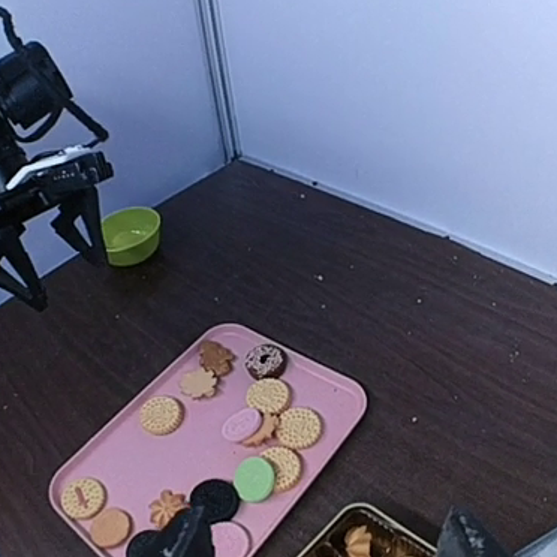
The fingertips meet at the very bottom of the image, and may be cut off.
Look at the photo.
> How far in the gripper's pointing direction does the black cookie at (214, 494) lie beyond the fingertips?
24.9 centimeters
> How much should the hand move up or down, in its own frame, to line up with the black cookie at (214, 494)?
down: 29.0 centimeters
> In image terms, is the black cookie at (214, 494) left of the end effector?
yep
